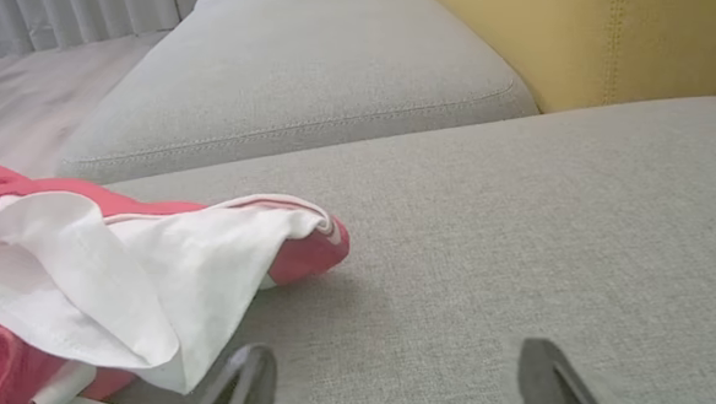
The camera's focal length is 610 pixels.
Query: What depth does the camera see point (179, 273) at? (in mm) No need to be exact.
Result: 223
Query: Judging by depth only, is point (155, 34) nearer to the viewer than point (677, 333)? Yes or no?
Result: no
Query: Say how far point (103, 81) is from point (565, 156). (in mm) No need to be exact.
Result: 2723
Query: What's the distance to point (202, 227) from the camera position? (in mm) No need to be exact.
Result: 240
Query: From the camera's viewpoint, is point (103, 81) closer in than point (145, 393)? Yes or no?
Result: no
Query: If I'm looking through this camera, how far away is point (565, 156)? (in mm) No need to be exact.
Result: 382
